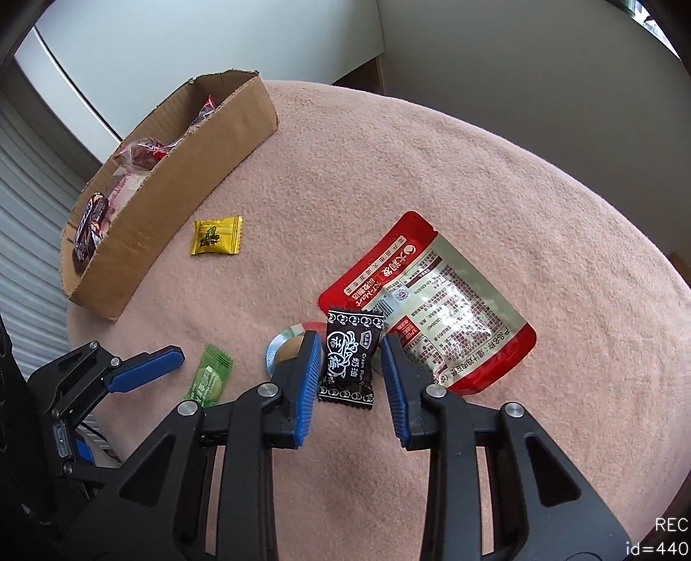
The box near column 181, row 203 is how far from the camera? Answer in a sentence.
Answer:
Measured from the camera, the box near column 181, row 203 is 0.183 m away.
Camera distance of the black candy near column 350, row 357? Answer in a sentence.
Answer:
The black candy near column 350, row 357 appears at a camera distance of 0.119 m.
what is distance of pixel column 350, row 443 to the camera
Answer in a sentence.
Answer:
From the viewpoint of this photo, pixel column 350, row 443 is 0.114 m away.
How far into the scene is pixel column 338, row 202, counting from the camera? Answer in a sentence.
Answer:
The camera is separated from pixel column 338, row 202 by 0.173 m.
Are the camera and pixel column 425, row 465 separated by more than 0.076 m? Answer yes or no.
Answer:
Yes
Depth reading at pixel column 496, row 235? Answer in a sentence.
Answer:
Measured from the camera, pixel column 496, row 235 is 0.143 m away.
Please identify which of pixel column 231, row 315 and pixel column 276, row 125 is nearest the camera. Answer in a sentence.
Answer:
Of pixel column 276, row 125 and pixel column 231, row 315, the one nearer the lens is pixel column 231, row 315.
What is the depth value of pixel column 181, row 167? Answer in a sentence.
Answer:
The distance between the lens and pixel column 181, row 167 is 0.162 m.
